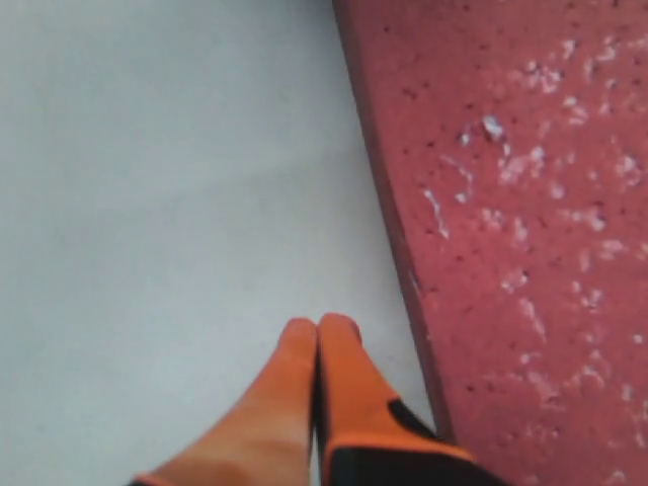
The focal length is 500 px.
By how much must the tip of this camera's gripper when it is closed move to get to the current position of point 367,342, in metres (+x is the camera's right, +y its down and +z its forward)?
(0.014, 0.005, 0.032)

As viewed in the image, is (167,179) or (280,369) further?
(167,179)

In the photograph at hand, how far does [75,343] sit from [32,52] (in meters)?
0.09

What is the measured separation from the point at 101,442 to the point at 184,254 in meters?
0.07

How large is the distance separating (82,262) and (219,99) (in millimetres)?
67

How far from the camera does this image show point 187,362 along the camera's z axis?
0.16 m

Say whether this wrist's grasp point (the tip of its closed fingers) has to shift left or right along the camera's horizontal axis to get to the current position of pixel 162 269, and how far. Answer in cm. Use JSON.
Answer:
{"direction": "left", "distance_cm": 4.9}

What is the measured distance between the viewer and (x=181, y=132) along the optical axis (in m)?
0.15

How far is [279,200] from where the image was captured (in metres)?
0.15

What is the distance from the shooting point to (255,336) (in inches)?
6.09

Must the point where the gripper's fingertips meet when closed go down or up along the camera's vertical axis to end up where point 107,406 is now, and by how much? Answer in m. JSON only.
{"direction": "down", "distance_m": 0.026}

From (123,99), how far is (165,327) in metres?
0.07

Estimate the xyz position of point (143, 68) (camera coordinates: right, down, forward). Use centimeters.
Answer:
(-5.5, -4.7, 15.6)

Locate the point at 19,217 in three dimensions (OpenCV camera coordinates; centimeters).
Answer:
(-9.6, -0.1, 16.0)

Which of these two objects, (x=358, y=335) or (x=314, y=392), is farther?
(x=358, y=335)

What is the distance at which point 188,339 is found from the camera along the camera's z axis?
15.6 cm

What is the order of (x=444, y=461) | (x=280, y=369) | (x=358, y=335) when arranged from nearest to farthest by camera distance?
(x=444, y=461)
(x=280, y=369)
(x=358, y=335)

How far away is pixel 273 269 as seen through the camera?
154 mm

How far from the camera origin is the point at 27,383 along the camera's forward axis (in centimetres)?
16.0

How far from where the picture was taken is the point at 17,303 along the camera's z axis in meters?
0.16

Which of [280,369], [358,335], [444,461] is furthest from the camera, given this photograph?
[358,335]

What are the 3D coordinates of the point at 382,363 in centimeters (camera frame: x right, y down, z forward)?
(1.8, 4.4, 15.2)

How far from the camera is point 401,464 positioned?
0.208ft

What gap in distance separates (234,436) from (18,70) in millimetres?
145

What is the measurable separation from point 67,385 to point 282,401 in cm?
11.1

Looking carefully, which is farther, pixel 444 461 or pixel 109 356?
pixel 109 356

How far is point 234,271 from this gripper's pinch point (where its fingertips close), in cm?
4.7
